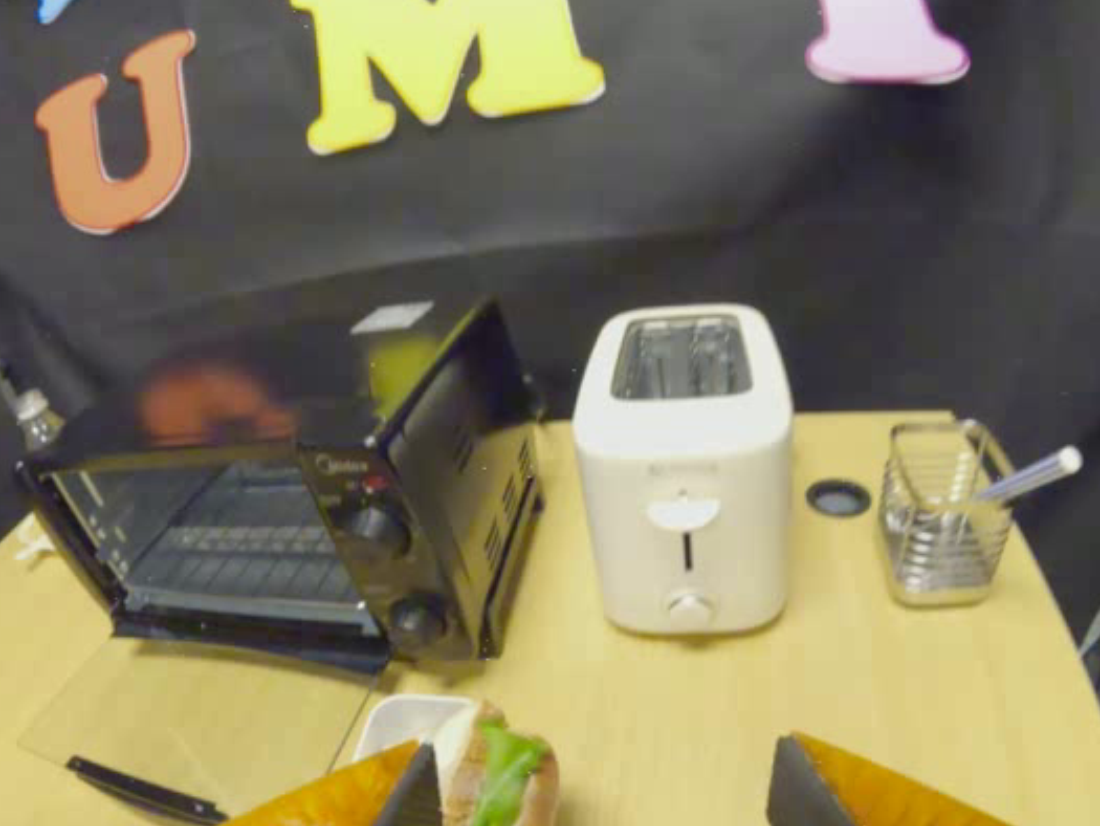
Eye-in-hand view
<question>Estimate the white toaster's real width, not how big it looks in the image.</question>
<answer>4.7 inches.</answer>
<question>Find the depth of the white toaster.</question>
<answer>14.4 inches.</answer>
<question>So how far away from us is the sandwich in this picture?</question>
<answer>9.0 inches.</answer>
